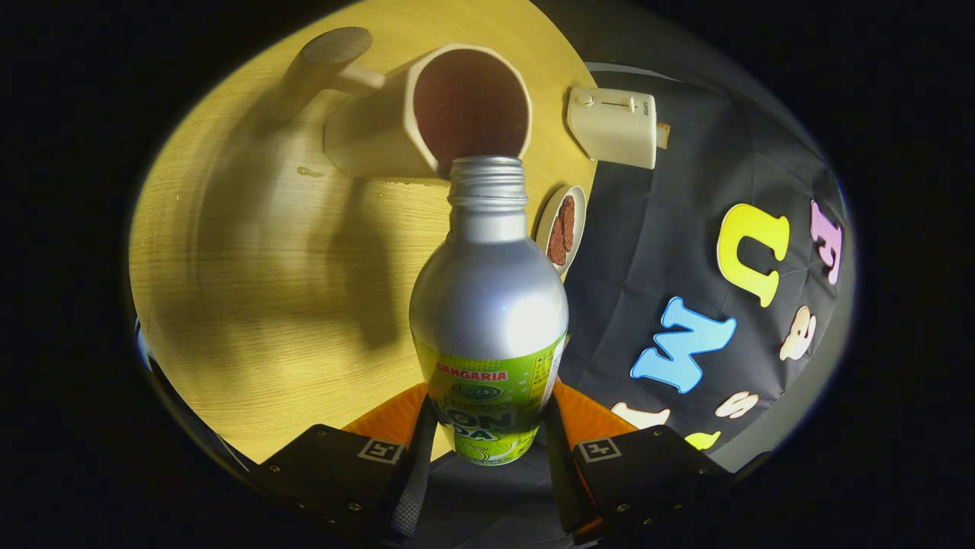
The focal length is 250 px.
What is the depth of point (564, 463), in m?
0.07
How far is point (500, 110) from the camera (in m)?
0.13
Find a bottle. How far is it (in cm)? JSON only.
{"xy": [489, 306], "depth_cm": 7.5}
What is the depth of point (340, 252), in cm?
17.1
